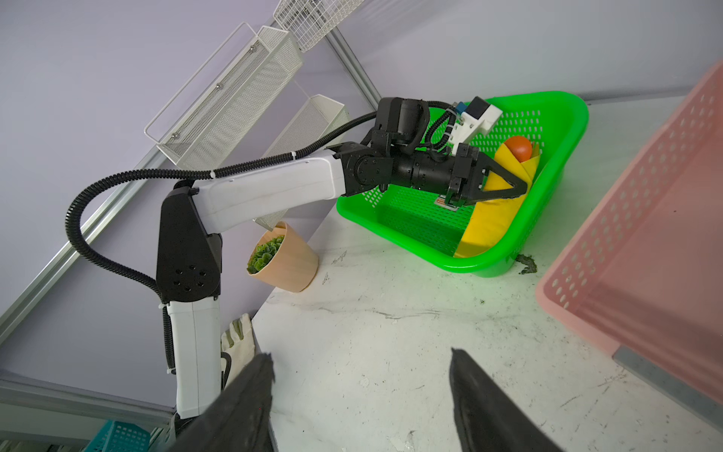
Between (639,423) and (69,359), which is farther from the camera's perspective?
(69,359)

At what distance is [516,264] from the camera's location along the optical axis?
337 millimetres

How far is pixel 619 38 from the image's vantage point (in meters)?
0.344

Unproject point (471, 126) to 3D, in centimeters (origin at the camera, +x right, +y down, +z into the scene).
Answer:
(16.9, -12.7, 37.2)

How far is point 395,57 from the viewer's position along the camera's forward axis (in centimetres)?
62.7

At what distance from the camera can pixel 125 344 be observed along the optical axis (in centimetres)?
60.5

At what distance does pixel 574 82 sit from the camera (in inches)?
16.43

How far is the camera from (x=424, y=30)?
1.715 ft

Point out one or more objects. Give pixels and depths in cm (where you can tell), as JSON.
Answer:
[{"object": "spoon bowl", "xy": [518, 148], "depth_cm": 36.2}, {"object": "green basket", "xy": [563, 129]}]

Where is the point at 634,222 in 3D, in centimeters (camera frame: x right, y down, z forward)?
(29.5, 0.3, 26.8)

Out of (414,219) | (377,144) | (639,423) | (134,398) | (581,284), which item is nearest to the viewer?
(639,423)

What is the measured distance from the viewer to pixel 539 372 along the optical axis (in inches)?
10.42

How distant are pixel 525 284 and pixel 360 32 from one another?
645mm

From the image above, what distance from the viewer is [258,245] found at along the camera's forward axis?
0.613 metres

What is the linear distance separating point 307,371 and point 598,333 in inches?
16.81

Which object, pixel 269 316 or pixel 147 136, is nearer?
pixel 147 136

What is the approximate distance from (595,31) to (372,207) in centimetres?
43.7

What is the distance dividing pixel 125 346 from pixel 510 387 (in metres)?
0.803
